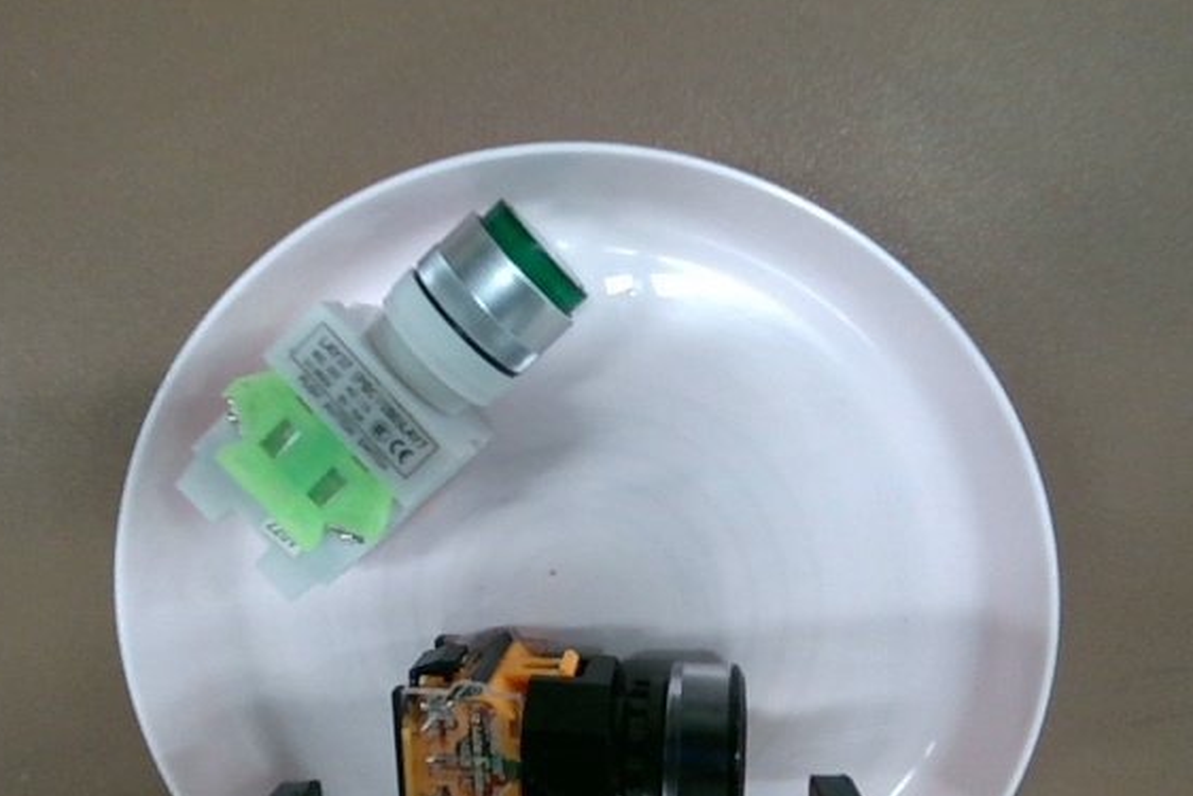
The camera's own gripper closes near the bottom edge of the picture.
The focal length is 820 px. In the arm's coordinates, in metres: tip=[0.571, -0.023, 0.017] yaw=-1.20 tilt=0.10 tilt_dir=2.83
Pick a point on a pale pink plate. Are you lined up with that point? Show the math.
Pale pink plate: at (786, 512)
Going straight down, the gripper lands at: (566, 792)
Gap right in the image ≈ 0.045 m
Gap up in the image ≈ 0.053 m
Image right, in the arm's axes = (cos(yaw), sin(yaw)) = (cos(-1.20), sin(-1.20)) = (0.362, -0.932)
Image up, in the arm's axes = (-sin(yaw), cos(yaw)) = (0.932, 0.362)
Move = gap right · image right + gap up · image up = 0.045 · (0.362, -0.932) + 0.053 · (0.932, 0.362) = (0.066, -0.023) m
Goal = tip + move = (0.571, -0.023) + (0.066, -0.023) = (0.637, -0.046) m
Distance to move = √(0.066² + (-0.023)²) = 0.070 m
Lined up (within 0.02 m)? 0.070 ≥ 0.02, so no
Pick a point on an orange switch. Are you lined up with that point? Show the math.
Orange switch: at (569, 746)
Going straight down, the gripper lands at: (566, 792)
Gap right in the image ≈ 0.001 m
Gap up in the image ≈ 0.014 m
Image right, in the arm's axes = (cos(yaw), sin(yaw)) = (cos(-1.20), sin(-1.20)) = (0.362, -0.932)
Image up, in the arm's axes = (-sin(yaw), cos(yaw)) = (0.932, 0.362)
Move = gap right · image right + gap up · image up = 0.001 · (0.362, -0.932) + 0.014 · (0.932, 0.362) = (0.013, 0.004) m
Goal = tip + move = (0.571, -0.023) + (0.013, 0.004) = (0.584, -0.019) m
Distance to move = √(0.013² + 0.004²) = 0.014 m
Lined up (within 0.02 m)? 0.014 < 0.02, so yes
